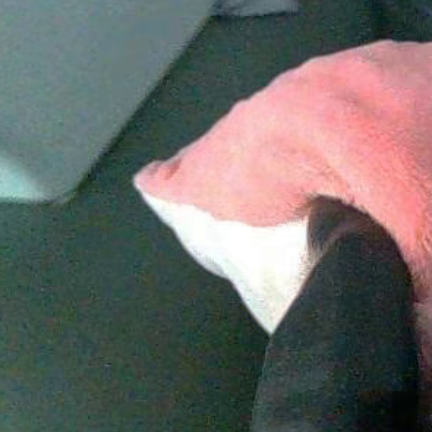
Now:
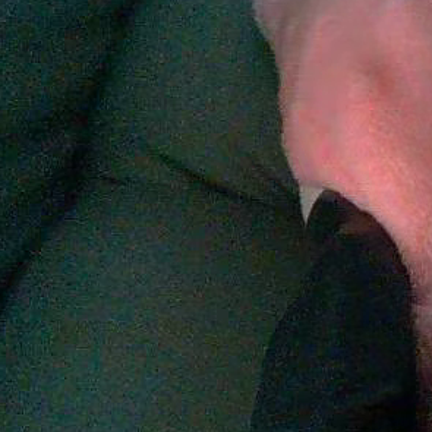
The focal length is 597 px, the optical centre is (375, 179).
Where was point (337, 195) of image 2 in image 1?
on the gripper
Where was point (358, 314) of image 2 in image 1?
on the gripper
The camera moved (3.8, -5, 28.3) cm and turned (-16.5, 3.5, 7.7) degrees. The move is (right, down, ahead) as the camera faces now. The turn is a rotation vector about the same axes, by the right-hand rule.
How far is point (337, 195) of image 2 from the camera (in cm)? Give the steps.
In image 1: it moves with the camera, so can't triangulate
Estimated depth: about 8.3 cm
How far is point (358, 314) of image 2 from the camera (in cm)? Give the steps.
In image 1: it moves with the camera, so can't triangulate
Estimated depth: about 6.4 cm
